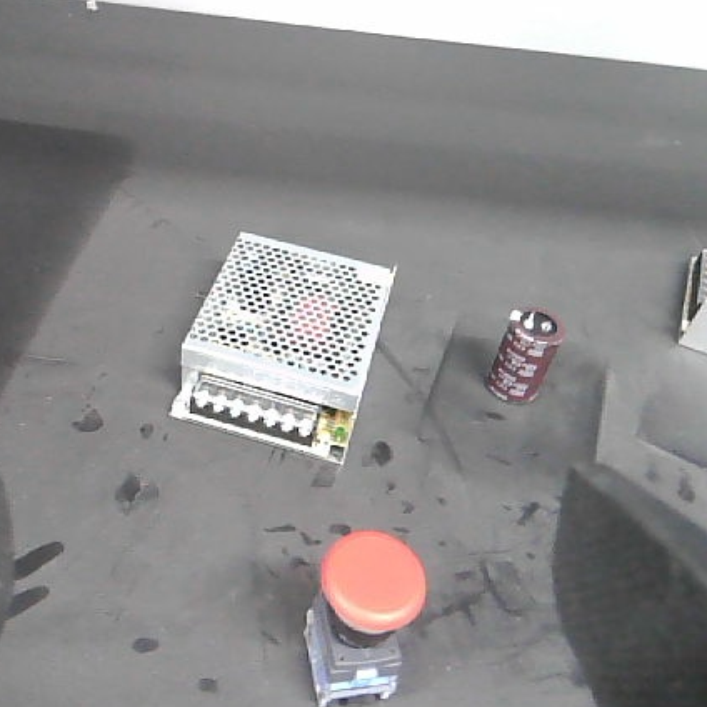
Input: I'd like to know the width of the red cap.
Output: 3.8 centimetres
Input: what is distance of the red cap to the camera
Output: 30.4 centimetres
